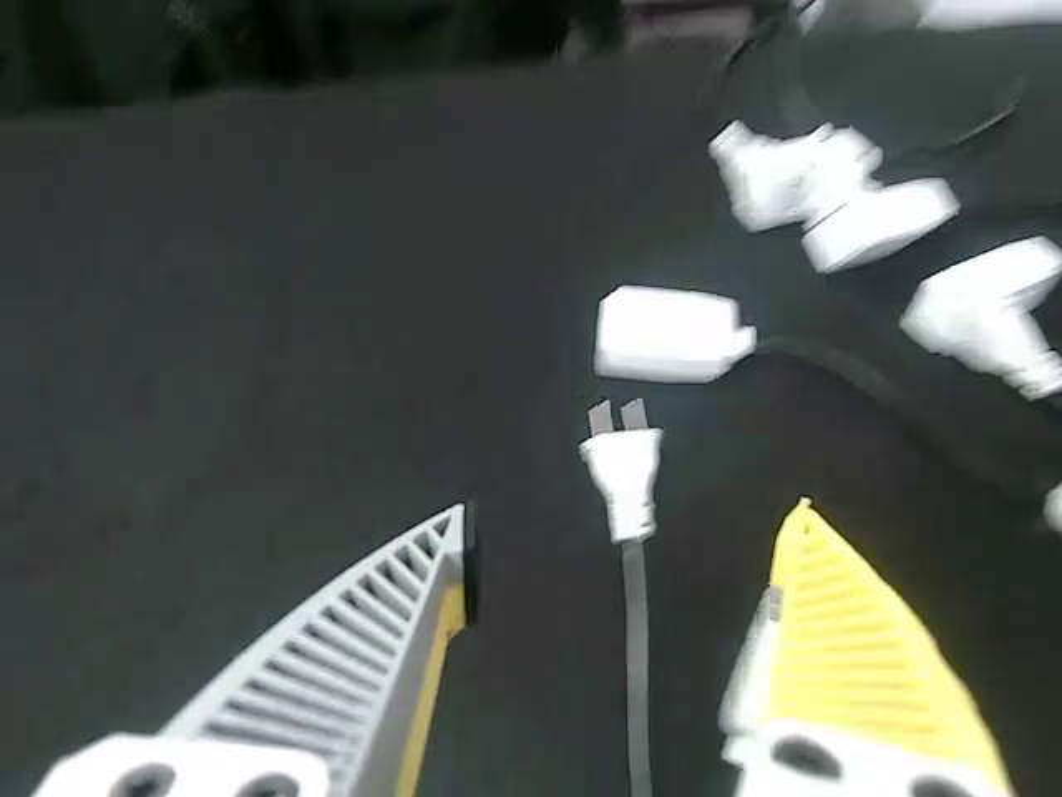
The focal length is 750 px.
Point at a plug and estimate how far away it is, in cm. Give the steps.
Pixel: (626, 474)
Opposite edges: (589, 472), (656, 472)
Apparent size = 656 - 589 = 67 px
Actual size ≈ 2.3 cm
Depth = focal length * actual size / apparent size = 750 * 2.3 / 67 = 25.7 cm
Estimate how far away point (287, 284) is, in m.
0.315
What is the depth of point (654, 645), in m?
0.237
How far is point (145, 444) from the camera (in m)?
0.284
